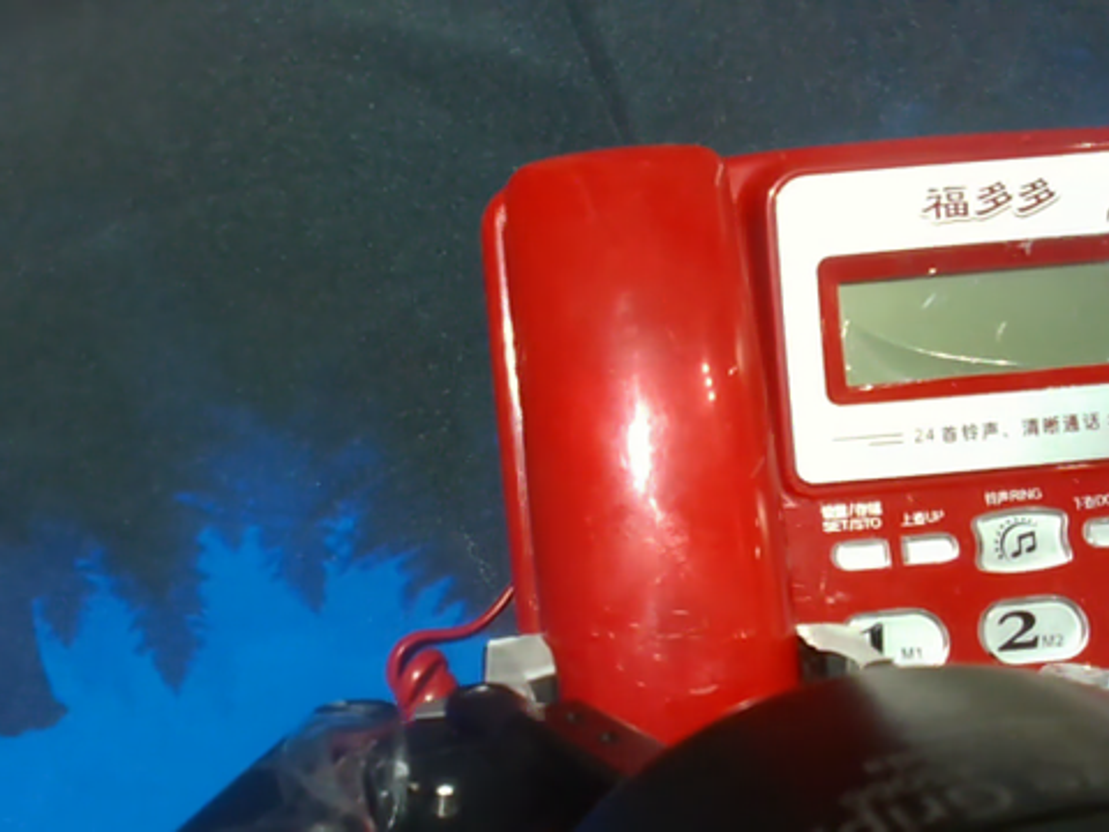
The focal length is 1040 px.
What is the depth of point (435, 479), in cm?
27.8
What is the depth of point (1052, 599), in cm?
22.6
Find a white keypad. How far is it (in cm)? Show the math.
Pixel: (1033, 627)
Opposite edges: (980, 635), (1086, 626)
Span in pixels = √((1086 − 980)² + (635 − 626)²) = 106 px
Real span ≈ 2.3 cm
Distance = focal length × real span / span in pixels = 1040 × 2.3 / 106 = 22.6 cm
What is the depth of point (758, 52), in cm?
30.9
